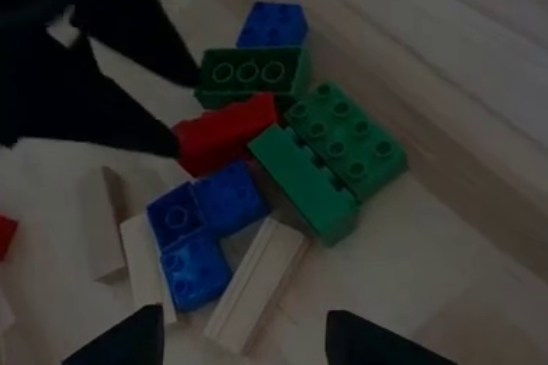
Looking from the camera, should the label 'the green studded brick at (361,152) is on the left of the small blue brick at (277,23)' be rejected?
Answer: Yes
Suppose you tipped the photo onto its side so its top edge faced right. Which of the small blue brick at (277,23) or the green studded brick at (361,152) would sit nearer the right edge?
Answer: The small blue brick
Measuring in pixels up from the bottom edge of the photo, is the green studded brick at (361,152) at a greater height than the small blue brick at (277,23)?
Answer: No
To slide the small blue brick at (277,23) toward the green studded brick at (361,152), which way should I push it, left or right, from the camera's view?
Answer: Right
